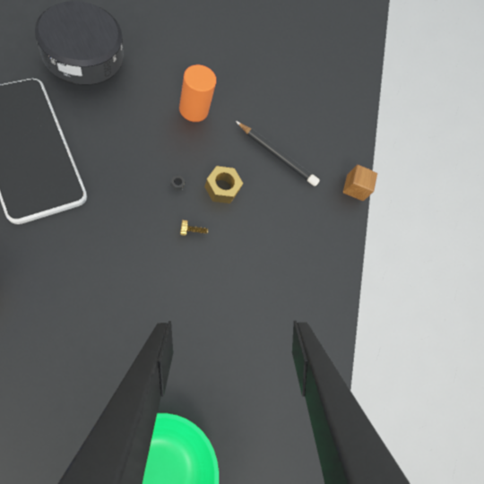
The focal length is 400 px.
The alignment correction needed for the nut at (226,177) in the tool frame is 0.6 centimetres to the left and 1.8 centimetres up.
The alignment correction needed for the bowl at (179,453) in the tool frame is 4.2 centimetres to the left and 17.5 centimetres down.
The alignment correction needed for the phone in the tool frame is 19.6 centimetres to the left and 4.9 centimetres up.
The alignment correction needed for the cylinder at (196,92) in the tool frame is 3.5 centimetres to the left and 10.0 centimetres up.
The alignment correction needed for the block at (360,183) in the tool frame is 13.8 centimetres to the right and 1.0 centimetres up.
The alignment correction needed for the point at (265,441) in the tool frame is 3.0 centimetres to the right and 18.2 centimetres down.
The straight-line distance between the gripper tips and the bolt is 22.1 centimetres.
